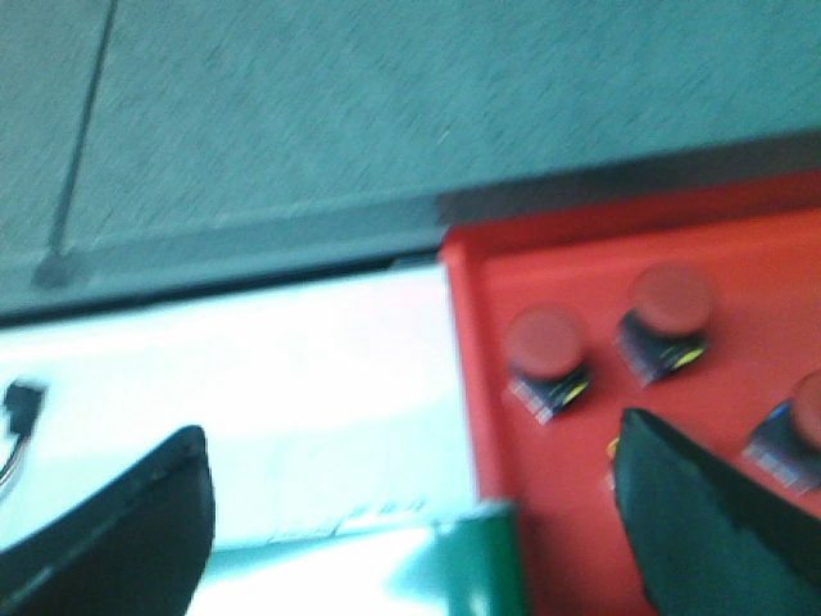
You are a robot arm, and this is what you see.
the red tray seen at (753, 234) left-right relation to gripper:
right
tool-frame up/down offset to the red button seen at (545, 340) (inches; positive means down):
2
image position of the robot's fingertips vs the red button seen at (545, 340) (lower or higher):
lower
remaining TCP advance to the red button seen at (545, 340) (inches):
7
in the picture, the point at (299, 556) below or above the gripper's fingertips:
below
